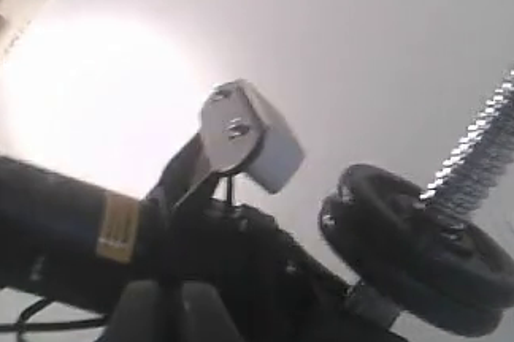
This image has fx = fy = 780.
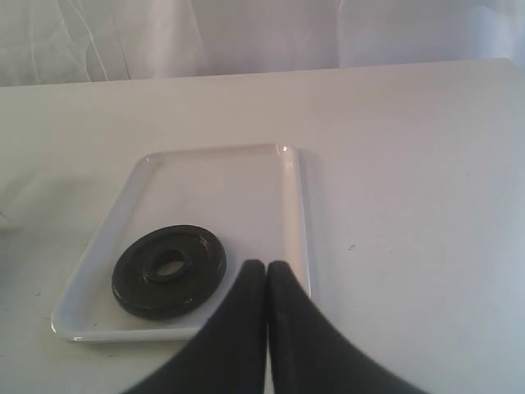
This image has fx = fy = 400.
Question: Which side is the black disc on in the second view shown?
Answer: Left.

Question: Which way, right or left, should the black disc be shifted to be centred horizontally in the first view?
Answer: Left.

